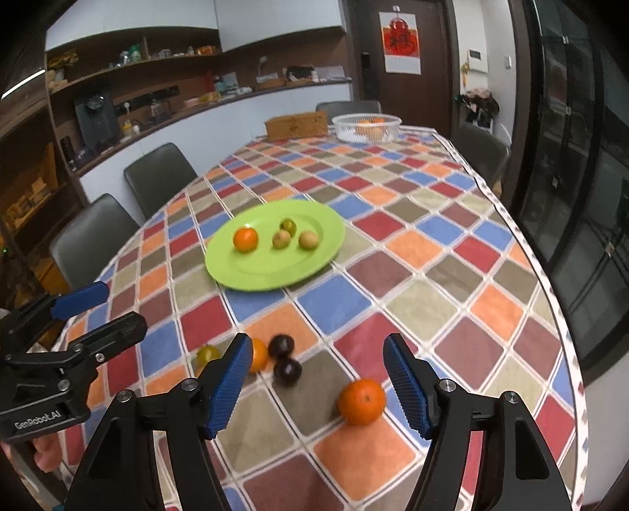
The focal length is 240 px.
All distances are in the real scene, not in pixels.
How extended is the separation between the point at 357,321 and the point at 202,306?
206mm

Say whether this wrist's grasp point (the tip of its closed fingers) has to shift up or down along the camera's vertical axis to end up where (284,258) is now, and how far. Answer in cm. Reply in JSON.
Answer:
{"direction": "up", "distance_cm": 5.4}

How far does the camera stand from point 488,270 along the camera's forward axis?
285mm

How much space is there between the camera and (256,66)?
1588 mm

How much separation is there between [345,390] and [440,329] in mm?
130

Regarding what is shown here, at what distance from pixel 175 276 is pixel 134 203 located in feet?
2.883

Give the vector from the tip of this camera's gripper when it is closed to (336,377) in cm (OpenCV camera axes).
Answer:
(1.7, 6.6, 8.8)

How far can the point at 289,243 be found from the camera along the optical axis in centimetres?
36.8

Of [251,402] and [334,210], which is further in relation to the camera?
[334,210]

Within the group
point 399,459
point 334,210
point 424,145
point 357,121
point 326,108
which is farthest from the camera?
point 326,108

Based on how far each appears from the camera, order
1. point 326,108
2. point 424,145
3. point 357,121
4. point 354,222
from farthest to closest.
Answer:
1. point 326,108
2. point 357,121
3. point 424,145
4. point 354,222

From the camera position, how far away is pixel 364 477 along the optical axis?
0.144 metres

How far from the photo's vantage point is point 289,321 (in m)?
0.271

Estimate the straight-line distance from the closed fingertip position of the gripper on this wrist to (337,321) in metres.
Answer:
0.137

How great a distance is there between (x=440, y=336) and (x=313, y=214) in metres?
0.277

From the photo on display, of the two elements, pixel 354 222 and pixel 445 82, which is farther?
pixel 445 82

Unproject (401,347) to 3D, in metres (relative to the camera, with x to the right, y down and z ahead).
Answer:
(0.037, 0.034, 0.100)

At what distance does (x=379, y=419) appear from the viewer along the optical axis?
18.1cm

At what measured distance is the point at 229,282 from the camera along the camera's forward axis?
0.301 m

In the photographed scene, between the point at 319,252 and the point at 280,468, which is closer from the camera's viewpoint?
the point at 280,468

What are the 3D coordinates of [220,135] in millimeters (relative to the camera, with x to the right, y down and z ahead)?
(-700, -966, 1441)

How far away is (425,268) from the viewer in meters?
0.305

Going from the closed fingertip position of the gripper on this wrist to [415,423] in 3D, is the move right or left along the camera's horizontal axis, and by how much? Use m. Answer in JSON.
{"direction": "right", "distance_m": 0.033}

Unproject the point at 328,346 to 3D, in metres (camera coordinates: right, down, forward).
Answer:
(0.010, 0.078, 0.243)

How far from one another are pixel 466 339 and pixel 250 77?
8.242ft

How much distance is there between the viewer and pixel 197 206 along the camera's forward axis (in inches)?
21.57

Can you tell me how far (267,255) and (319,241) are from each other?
79mm
